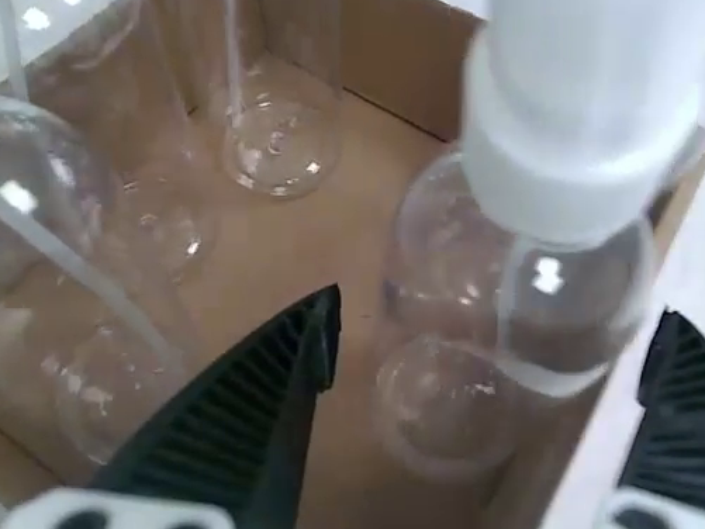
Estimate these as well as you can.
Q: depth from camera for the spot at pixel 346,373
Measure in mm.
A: 194
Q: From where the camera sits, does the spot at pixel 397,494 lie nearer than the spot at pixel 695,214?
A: yes
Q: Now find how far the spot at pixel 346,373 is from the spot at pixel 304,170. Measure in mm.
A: 73
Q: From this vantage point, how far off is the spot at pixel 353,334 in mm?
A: 200
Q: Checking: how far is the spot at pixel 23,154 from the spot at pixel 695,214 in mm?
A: 206
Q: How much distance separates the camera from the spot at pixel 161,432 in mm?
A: 95
